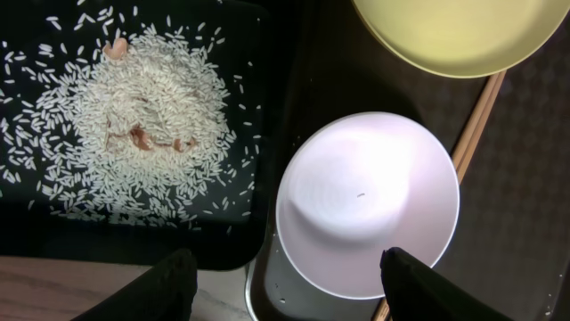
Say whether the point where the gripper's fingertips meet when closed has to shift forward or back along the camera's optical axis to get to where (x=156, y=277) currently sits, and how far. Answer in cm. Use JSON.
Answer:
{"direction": "back", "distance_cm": 2.0}

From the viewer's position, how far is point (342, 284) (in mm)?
197

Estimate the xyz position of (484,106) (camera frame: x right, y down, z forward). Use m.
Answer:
(0.159, -0.044, 0.230)

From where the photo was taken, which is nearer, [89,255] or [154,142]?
[89,255]

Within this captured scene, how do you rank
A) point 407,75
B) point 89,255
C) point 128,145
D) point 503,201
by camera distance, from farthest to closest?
point 503,201, point 407,75, point 128,145, point 89,255

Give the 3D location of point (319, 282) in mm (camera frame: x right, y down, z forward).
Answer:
(21, 80, 191)

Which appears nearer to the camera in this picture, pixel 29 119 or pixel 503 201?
pixel 29 119

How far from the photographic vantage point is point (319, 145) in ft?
0.69

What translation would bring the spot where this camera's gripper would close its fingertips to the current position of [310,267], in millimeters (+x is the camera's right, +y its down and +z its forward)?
(17, 39, 102)

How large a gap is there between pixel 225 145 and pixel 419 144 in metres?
0.13

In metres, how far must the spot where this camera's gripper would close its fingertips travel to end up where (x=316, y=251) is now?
0.12

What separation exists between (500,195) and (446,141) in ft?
0.23

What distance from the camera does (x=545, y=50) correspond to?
233 millimetres

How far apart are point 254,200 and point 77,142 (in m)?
0.13

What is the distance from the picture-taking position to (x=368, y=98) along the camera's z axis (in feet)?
0.72

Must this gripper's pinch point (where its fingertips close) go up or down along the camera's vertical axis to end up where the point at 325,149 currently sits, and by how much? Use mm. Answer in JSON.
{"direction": "up", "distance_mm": 42}

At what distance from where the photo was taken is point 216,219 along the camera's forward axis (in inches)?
8.47

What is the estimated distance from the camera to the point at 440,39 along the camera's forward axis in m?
0.22

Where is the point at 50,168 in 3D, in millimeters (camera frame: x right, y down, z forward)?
(-162, 5, 195)

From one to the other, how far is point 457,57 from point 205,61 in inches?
7.43

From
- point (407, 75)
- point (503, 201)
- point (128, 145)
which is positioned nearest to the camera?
point (128, 145)

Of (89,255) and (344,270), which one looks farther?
(344,270)

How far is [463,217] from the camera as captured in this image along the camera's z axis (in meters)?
0.24

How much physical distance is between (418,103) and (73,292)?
296 mm

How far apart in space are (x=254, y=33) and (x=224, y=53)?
0.99 inches

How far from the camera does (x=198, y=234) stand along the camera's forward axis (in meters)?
0.21

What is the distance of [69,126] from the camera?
0.634 ft
